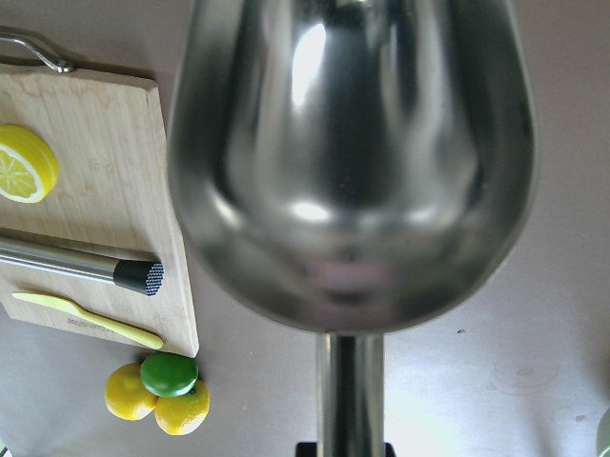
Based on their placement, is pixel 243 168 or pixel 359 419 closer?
pixel 359 419

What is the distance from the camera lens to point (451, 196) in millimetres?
123

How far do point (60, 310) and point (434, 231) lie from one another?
50.1 centimetres

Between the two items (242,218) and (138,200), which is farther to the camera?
(138,200)

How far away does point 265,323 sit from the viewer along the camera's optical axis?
469 millimetres

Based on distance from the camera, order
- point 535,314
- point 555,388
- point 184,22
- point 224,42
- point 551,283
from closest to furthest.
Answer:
point 224,42, point 184,22, point 551,283, point 535,314, point 555,388

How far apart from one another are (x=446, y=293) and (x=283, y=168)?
0.08m

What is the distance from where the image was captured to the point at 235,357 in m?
0.53

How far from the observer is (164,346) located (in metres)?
0.51

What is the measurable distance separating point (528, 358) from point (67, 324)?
19.83 inches

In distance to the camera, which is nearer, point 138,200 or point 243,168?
point 243,168

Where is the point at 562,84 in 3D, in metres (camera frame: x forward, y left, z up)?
(0.262, -0.153, 0.085)

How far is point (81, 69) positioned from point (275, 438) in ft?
1.80

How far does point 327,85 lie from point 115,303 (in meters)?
0.42

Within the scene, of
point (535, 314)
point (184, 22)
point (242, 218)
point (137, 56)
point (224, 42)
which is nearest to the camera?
point (242, 218)

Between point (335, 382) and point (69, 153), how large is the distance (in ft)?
1.11

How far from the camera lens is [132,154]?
1.109ft

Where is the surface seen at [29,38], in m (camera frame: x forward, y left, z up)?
(0.310, 0.196, 0.134)

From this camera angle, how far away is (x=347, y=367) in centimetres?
8.6

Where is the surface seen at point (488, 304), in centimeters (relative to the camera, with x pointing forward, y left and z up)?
(38.8, -16.1, -6.8)

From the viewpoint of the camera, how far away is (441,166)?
0.405 feet

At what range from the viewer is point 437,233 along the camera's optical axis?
0.12 metres

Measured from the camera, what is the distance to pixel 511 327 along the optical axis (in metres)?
0.40
